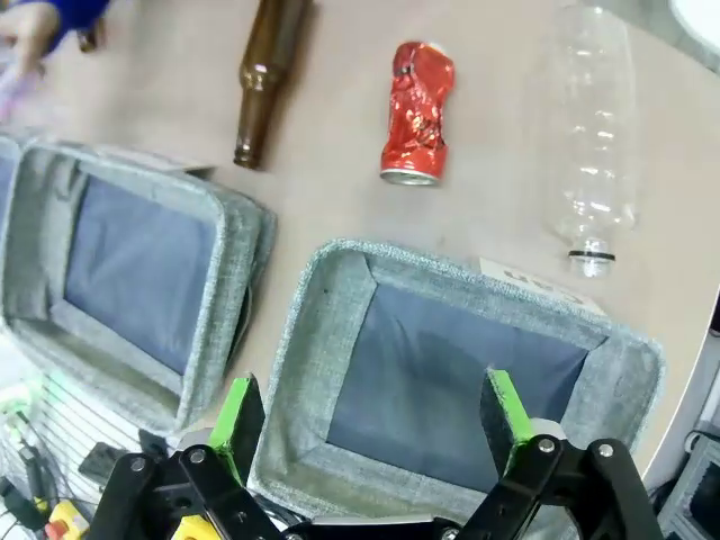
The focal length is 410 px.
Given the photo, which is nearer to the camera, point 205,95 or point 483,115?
point 483,115

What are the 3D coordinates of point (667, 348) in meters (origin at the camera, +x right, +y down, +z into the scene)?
(0.298, 0.067, 0.314)

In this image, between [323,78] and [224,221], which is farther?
[323,78]

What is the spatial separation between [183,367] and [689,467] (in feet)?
5.306

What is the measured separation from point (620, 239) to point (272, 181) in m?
0.329

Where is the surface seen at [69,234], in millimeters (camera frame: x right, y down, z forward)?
(-356, -54, 411)

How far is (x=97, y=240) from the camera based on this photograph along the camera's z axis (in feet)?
1.343

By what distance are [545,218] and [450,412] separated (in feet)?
0.628

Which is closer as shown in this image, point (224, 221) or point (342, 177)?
point (224, 221)

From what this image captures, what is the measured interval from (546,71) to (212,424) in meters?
0.486

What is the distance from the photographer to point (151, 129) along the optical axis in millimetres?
396

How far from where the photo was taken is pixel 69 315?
415 mm

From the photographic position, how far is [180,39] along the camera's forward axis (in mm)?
389

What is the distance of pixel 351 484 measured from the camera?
1.150 ft

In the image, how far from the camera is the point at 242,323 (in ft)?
1.217

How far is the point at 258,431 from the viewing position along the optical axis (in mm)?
133

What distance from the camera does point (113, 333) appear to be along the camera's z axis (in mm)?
407

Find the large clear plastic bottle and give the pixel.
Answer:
(591, 124)
